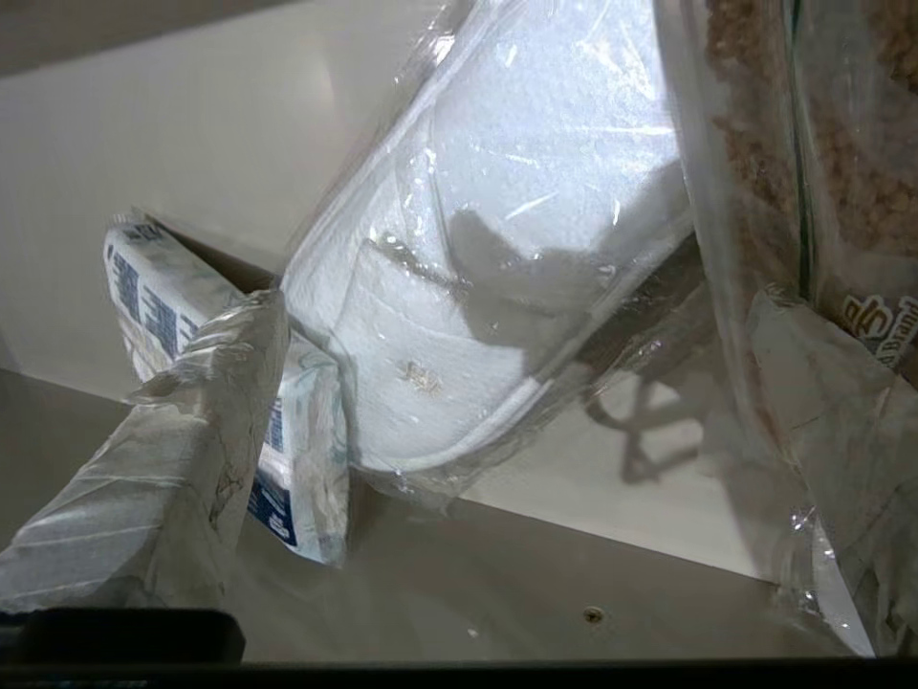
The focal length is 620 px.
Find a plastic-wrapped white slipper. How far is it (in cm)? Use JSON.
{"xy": [503, 218], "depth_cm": 18.9}
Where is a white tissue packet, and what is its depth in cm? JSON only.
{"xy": [172, 293], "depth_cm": 28.7}
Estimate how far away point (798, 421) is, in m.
0.099
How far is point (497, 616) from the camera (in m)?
0.258
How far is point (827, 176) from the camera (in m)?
0.090
